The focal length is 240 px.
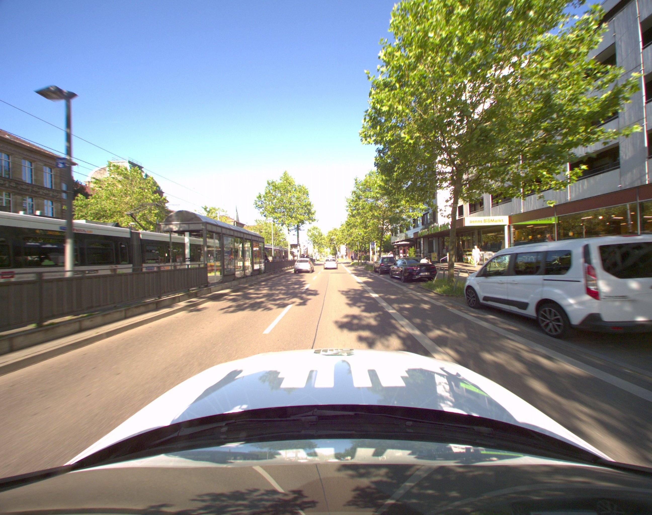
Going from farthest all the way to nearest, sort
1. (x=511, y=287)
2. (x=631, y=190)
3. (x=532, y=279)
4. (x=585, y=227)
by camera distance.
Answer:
(x=585, y=227) > (x=631, y=190) > (x=511, y=287) > (x=532, y=279)

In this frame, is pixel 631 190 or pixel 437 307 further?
pixel 631 190

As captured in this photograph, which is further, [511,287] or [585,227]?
[585,227]

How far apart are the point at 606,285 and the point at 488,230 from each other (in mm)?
23042

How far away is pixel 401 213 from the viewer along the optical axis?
2483 centimetres

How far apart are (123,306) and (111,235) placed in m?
10.2

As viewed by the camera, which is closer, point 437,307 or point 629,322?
point 629,322

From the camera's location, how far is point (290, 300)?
8.63 metres

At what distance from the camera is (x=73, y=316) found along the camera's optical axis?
4.82 m

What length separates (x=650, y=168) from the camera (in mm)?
12093

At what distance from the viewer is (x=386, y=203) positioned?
76.9 feet

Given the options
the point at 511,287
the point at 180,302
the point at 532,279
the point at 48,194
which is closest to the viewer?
the point at 532,279

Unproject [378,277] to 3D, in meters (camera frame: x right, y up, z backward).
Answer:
(3.54, -1.55, -18.04)

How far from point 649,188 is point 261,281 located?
1908 centimetres

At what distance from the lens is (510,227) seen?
1888cm

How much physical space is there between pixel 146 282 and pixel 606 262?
982cm

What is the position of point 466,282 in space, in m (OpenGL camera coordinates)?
(4.13, -0.79, -7.40)

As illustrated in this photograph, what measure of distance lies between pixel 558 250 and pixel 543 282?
0.69m

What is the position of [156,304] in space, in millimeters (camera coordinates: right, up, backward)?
(-4788, -1305, -6696)

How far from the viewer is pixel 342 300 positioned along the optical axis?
8.66 meters

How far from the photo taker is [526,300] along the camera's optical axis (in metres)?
5.17

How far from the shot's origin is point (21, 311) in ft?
13.0

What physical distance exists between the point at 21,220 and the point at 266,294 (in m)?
9.71
